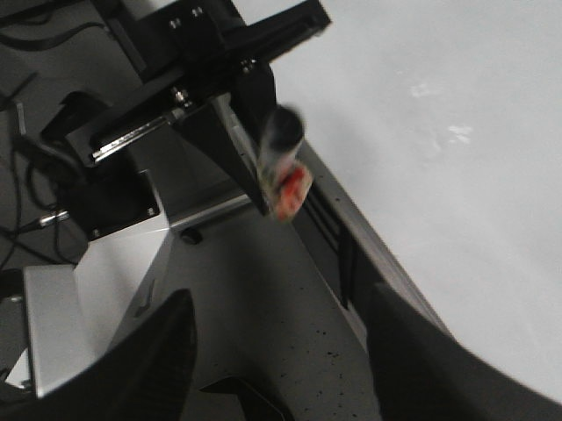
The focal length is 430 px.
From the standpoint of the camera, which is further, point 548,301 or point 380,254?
point 380,254

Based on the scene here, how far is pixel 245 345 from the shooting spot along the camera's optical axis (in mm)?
1277

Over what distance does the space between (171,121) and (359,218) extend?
21.8 cm

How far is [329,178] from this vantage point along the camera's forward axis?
1.381 feet

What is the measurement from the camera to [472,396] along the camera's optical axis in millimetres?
66

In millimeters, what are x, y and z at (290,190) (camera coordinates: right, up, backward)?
(2, 5, -183)

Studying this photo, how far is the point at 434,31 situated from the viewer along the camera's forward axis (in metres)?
0.35

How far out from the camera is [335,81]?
43.0cm

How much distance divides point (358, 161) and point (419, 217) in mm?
83

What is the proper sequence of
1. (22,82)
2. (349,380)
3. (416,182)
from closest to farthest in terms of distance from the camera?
(416,182) < (22,82) < (349,380)

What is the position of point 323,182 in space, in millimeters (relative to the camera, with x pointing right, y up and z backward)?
(38, 18, -423)

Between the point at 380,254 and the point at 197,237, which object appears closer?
the point at 380,254

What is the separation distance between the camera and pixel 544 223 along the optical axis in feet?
0.91

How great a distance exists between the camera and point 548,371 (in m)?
0.27

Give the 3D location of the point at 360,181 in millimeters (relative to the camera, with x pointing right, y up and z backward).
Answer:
(69, 19, -393)

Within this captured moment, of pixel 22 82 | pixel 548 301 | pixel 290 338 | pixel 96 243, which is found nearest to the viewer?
pixel 548 301

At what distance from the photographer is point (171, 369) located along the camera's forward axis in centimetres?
9.0

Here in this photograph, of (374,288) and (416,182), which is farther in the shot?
(416,182)

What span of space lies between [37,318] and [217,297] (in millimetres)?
1227

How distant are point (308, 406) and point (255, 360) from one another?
0.20m

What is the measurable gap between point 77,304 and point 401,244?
0.801 ft

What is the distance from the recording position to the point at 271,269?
1382 mm

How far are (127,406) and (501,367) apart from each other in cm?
29.3
